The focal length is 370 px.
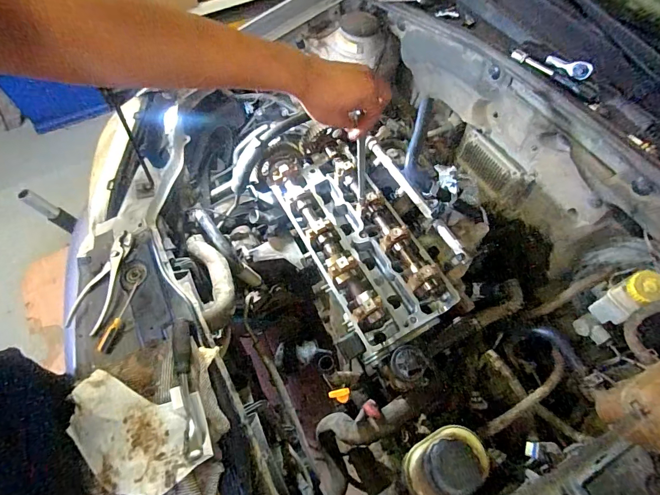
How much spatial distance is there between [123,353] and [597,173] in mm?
878

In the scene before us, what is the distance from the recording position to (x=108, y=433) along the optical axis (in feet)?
1.798

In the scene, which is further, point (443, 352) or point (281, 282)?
point (281, 282)

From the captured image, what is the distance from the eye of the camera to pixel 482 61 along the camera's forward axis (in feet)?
2.469

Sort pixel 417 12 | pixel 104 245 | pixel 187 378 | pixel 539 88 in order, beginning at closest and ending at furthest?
pixel 187 378 → pixel 539 88 → pixel 104 245 → pixel 417 12

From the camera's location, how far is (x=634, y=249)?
0.687m

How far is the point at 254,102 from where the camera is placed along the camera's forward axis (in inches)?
36.03

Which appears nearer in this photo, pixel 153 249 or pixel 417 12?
pixel 153 249

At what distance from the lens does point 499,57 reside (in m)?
0.712

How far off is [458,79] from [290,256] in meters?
0.565

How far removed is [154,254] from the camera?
2.290ft

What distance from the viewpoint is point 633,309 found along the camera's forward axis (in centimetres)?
58.1

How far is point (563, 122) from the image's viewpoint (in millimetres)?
650

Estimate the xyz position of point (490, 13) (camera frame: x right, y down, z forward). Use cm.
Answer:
(33.3, -48.4, 76.6)

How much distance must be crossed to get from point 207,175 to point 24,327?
46.90 inches

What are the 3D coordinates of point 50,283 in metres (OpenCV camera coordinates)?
(-1.217, 0.155, 1.606)

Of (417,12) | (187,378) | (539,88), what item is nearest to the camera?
(187,378)

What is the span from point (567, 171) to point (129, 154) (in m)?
0.891

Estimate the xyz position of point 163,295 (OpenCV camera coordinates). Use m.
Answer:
(-0.295, 0.084, 0.653)

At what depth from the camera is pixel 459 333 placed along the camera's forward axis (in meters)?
0.721

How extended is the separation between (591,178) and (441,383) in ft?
1.530

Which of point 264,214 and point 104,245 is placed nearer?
point 104,245

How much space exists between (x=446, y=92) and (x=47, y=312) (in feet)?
5.740
